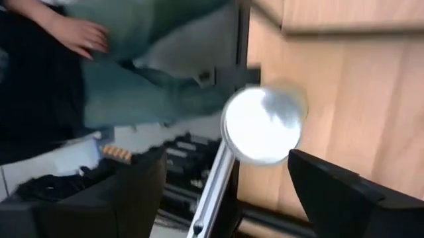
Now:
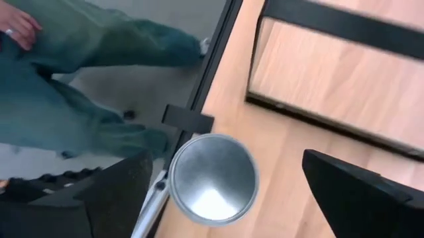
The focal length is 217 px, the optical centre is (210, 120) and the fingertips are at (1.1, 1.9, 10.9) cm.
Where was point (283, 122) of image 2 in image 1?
[337, 45]
